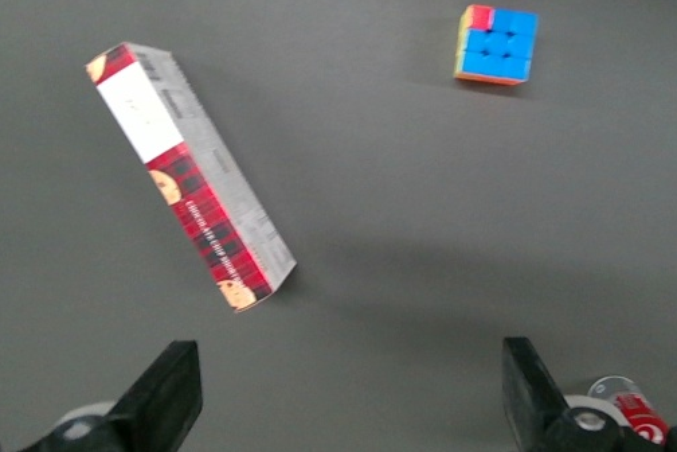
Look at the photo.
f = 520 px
1. Looking at the cube at 496,38, how wide is it?
6.1 cm or so.
2. What's the depth of the cube at 496,38 in this frame?
I'd estimate 42.8 cm.
